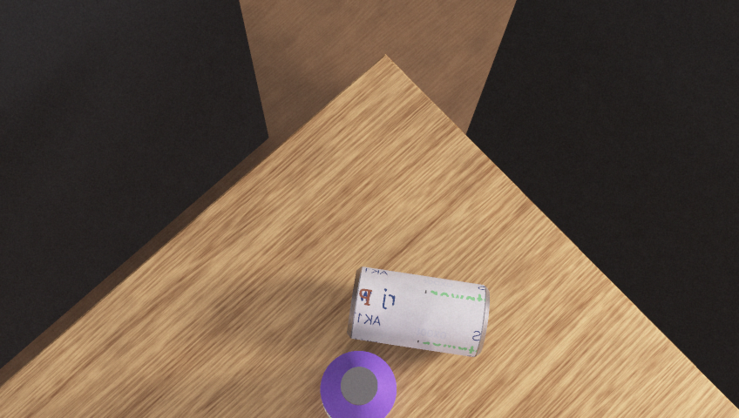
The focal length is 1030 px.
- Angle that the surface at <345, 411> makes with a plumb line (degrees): 37
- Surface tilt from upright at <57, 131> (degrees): 0
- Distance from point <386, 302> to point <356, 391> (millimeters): 107
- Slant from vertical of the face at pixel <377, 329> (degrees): 41
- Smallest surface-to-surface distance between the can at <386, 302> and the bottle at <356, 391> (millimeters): 16
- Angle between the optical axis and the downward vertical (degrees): 14
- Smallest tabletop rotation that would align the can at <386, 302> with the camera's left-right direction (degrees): 8
